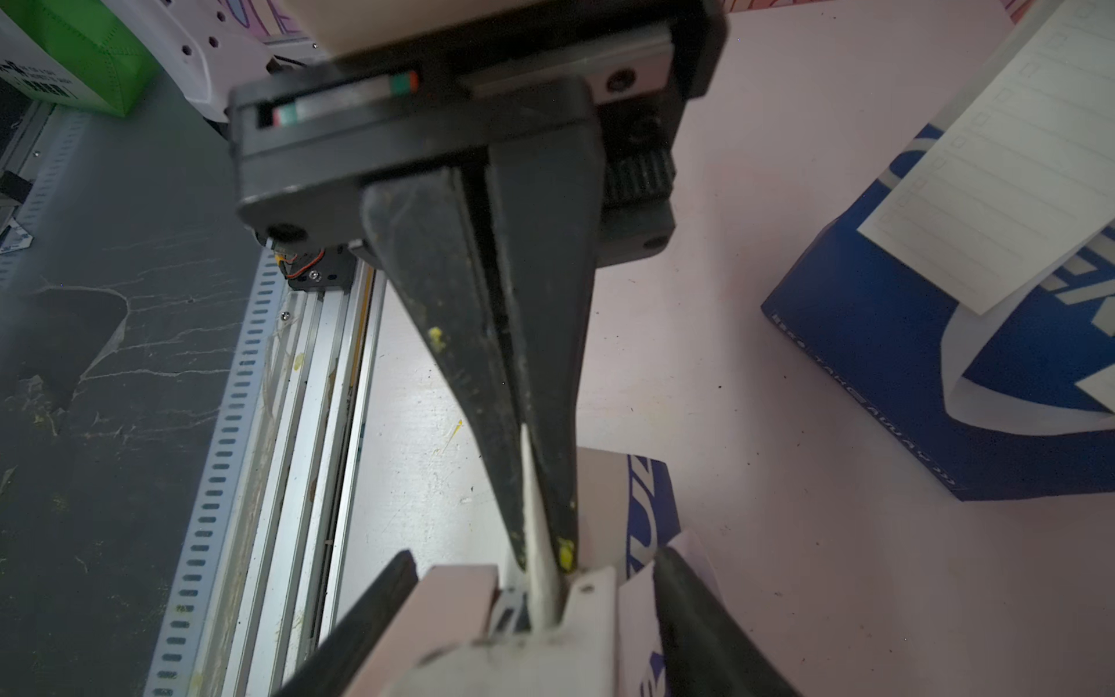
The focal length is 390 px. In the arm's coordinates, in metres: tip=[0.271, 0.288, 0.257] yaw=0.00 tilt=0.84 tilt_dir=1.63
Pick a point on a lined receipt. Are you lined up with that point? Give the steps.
Lined receipt: at (993, 216)
Where the gripper would land if lowered vertically: (541, 570)
Offset right in the picture ≈ 0.218 m
Offset up in the picture ≈ 0.142 m
Picture right, in the arm's axes = (cos(yaw), sin(yaw)) = (cos(0.00), sin(0.00)) = (1.000, 0.000)
Picture up, in the arm's axes = (-sin(yaw), cos(yaw)) = (0.000, 1.000)
Move = offset right × picture right + offset up × picture up = 0.218 × (1.000, 0.000) + 0.142 × (0.000, 1.000) = (0.218, 0.142) m
Goal = tip + move = (0.271, 0.288) + (0.218, 0.142) = (0.489, 0.430) m
Length of the move = √(0.218² + 0.142²) = 0.260 m
Lined up (within 0.02 m)? 0.260 ≥ 0.02, so no
